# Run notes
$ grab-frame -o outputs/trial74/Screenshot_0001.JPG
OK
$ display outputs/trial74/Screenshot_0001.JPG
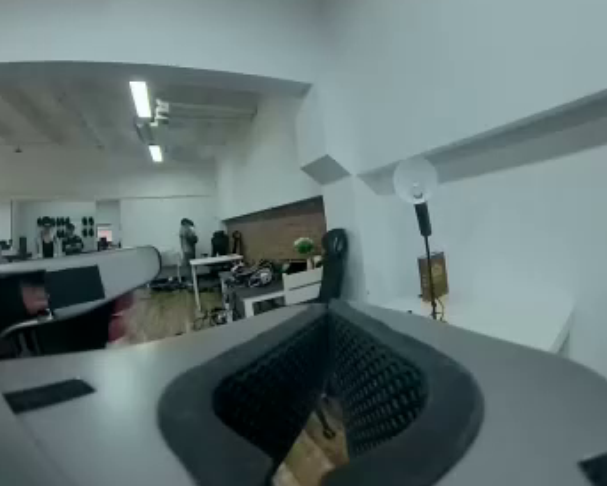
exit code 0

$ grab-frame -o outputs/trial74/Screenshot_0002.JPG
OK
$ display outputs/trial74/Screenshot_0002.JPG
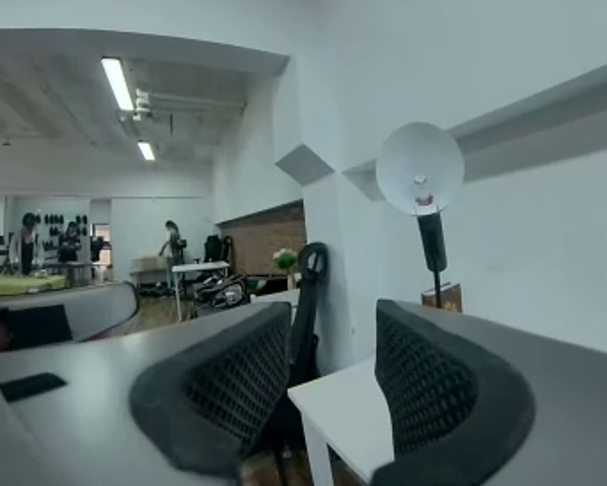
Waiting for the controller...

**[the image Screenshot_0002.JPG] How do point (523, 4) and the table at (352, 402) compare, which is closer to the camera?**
point (523, 4)

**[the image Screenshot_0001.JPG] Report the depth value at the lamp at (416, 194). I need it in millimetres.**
841 mm

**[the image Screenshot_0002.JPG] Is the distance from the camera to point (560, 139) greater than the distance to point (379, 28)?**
no

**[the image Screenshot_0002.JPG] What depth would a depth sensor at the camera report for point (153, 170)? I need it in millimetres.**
5586 mm

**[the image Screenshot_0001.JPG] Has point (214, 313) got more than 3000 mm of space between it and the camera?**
yes

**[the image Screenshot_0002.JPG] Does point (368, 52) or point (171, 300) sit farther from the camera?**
point (171, 300)

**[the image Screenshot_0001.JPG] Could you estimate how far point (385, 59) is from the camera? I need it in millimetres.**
1162 mm

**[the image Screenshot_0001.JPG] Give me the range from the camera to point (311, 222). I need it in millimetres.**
2675 mm

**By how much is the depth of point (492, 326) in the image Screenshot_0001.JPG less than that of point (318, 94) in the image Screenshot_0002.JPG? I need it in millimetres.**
216 mm

